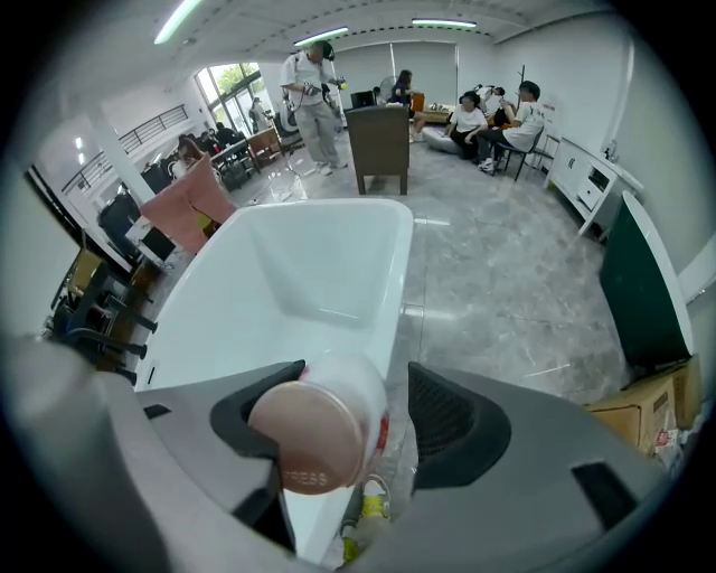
Point to any bathtub, then give the depth in millimetres.
[302, 270], 668 mm
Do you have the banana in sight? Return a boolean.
False
